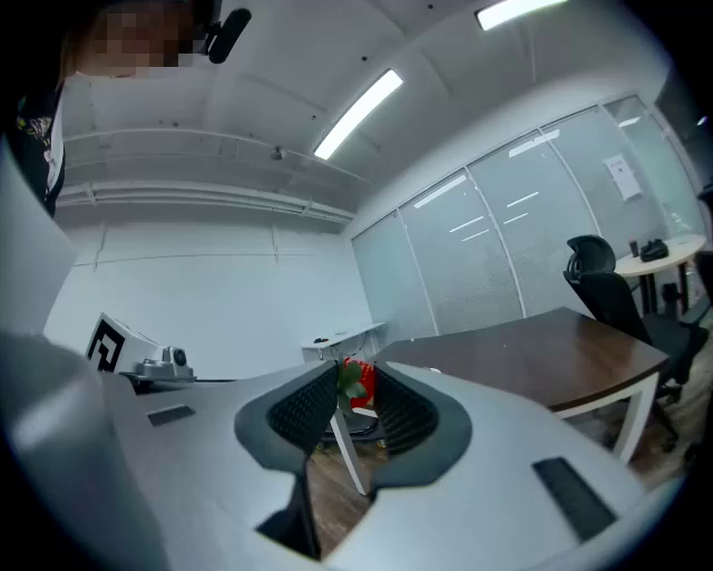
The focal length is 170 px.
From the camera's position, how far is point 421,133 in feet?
6.147

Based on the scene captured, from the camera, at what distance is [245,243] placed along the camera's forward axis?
6.781 ft

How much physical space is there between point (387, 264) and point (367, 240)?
0.584 meters

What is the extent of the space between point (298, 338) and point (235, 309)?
2.917 ft

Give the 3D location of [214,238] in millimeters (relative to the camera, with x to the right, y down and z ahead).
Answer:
(-1918, -577, 1803)

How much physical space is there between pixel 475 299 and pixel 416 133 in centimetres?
245.2

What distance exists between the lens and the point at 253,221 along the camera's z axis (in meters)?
2.223

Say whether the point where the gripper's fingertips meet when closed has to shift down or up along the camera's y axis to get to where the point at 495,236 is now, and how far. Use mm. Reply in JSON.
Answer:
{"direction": "up", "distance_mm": 530}

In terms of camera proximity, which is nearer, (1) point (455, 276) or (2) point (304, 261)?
(1) point (455, 276)

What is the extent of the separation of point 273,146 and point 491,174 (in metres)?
2.411

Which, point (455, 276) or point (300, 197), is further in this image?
point (300, 197)

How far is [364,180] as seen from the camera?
2360 mm

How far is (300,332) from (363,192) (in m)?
2.512

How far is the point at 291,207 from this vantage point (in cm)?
220.2

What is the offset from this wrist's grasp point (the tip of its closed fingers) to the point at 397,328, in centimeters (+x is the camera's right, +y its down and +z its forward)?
(60.2, 66.6, 236.7)

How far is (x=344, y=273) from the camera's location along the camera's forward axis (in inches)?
115.56

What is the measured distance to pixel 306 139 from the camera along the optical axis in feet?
6.196

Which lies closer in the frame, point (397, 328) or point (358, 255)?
point (397, 328)

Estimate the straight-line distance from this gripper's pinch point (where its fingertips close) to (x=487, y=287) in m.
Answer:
2.060

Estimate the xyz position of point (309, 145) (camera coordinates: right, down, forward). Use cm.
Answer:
(-70.5, -195.6, 198.1)

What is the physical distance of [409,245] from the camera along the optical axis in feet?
7.354

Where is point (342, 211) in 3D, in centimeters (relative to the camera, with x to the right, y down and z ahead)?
(-26.0, -116.8, 267.2)

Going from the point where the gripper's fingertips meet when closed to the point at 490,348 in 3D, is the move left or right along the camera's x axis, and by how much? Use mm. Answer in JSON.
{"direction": "right", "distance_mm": 585}

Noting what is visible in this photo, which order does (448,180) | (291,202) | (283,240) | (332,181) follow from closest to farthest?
(448,180)
(291,202)
(283,240)
(332,181)

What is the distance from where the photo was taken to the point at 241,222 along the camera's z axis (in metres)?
2.100

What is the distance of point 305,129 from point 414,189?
170.5 cm

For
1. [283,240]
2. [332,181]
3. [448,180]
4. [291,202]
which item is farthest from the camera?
[332,181]
